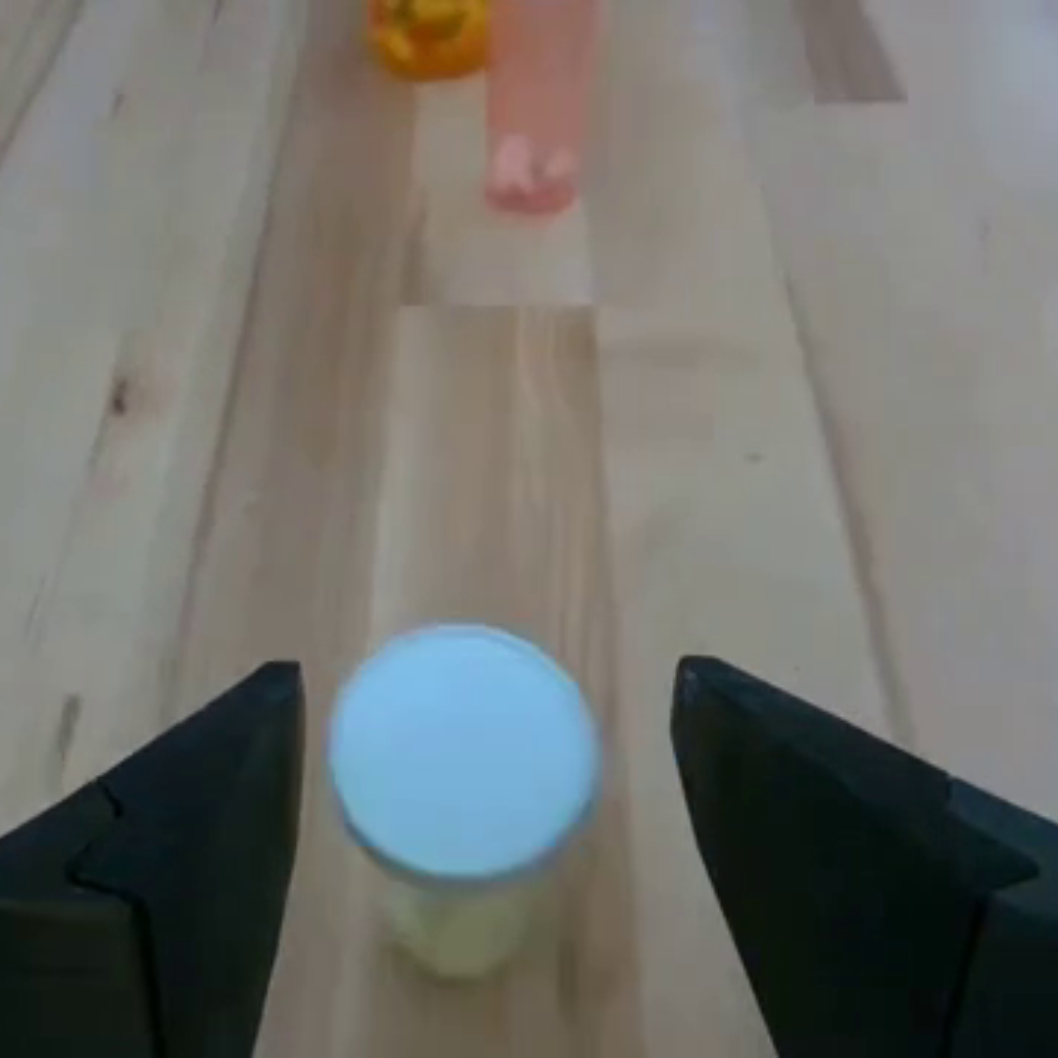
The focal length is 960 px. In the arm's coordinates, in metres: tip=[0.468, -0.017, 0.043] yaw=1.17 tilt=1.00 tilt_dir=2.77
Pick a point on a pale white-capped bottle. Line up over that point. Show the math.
Pale white-capped bottle: at (462, 771)
Spot straight below the gripper: (488, 704)
Error right in the image ~ -0.004 m
Error up in the image ~ -0.014 m
Image right, in the arm's axes = (cos(yaw), sin(yaw)) = (cos(1.17), sin(1.17)) = (0.390, 0.921)
Image up, in the arm's axes = (-sin(yaw), cos(yaw)) = (-0.921, 0.390)
Move = error right * image right + error up * image up = -0.004 * (0.390, 0.921) + (-0.014) * (-0.921, 0.390) = (0.011, -0.009) m
New position = tip + move = (0.468, -0.017) + (0.011, -0.009) = (0.479, -0.026) m
Length of the move = sqrt(0.011**2 + (-0.009)**2) = 0.014 m
Lined up before the move (within 0.02 m)? 0.014 < 0.02, so yes
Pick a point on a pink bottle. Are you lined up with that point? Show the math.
Pink bottle: at (536, 119)
Spot straight below the gripper: (488, 704)
Error right in the image ~ 0.020 m
Error up in the image ~ 0.156 m
Image right, in the arm's axes = (cos(yaw), sin(yaw)) = (cos(1.17), sin(1.17)) = (0.390, 0.921)
Image up, in the arm's axes = (-sin(yaw), cos(yaw)) = (-0.921, 0.390)
Move = error right * image right + error up * image up = 0.020 * (0.390, 0.921) + 0.156 * (-0.921, 0.390) = (-0.136, 0.079) m
New position = tip + move = (0.468, -0.017) + (-0.136, 0.079) = (0.332, 0.062) m
Length of the move = sqrt((-0.136)**2 + 0.079**2) = 0.157 m
Lined up (within 0.02 m)? 0.157 >= 0.02, so no
